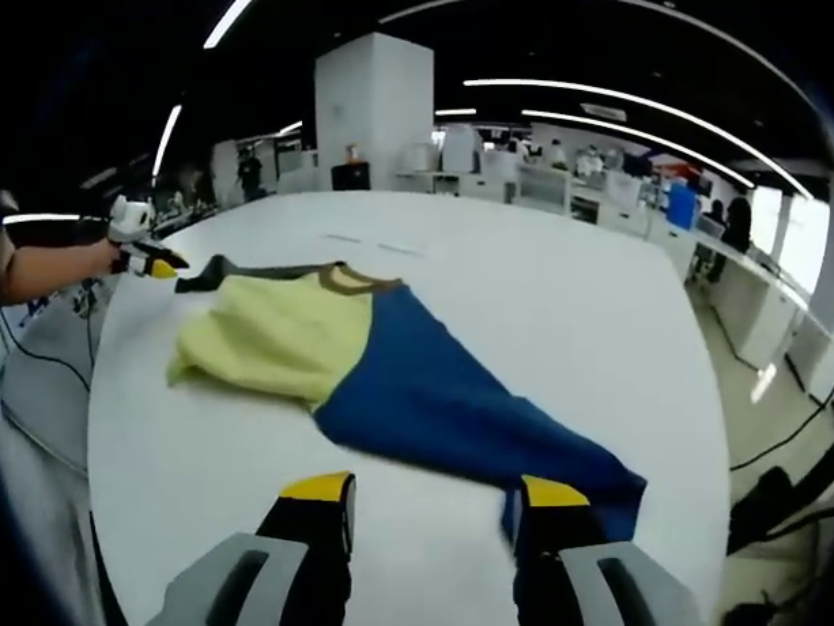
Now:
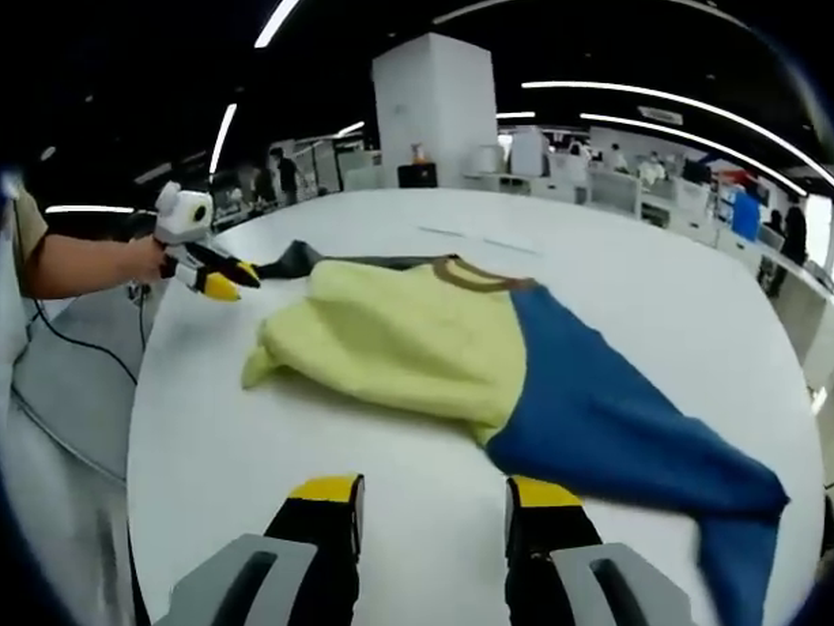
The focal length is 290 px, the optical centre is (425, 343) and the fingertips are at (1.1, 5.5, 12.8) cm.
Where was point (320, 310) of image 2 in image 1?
[218, 321]
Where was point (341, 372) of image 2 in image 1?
[229, 367]
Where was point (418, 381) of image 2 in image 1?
[275, 371]
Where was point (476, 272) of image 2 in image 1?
[354, 277]
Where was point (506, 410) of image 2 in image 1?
[328, 389]
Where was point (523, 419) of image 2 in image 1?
[345, 397]
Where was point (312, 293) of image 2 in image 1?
[215, 307]
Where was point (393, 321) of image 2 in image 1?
[268, 326]
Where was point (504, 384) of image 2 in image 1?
[335, 370]
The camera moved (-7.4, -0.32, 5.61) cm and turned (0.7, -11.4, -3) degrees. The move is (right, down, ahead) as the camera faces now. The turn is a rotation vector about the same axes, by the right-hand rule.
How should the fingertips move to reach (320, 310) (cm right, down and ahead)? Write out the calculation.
Match in image 1: (218, 321)
Lens distortion: too large to triangulate
Estimated depth ≈ 21.3 cm
Right of the camera ≈ -8.2 cm
Down from the camera ≈ -2.5 cm
From the fingertips = (right, down, depth) - fingertips = (-8.2, -2.5, 21.3) - (1.1, 5.5, 12.8) = (-9.3, -8.0, 8.5) cm
Would closing now pinch that exact spot? no
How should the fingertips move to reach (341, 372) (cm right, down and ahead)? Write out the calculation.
Match in image 1: (229, 367)
Lens distortion: too large to triangulate
Estimated depth ≈ 18.3 cm
Right of the camera ≈ -5.5 cm
Down from the camera ≈ 1.9 cm
From the fingertips = (right, down, depth) - fingertips = (-5.5, 1.9, 18.3) - (1.1, 5.5, 12.8) = (-6.6, -3.6, 5.5) cm
Would closing now pinch that exact spot? no
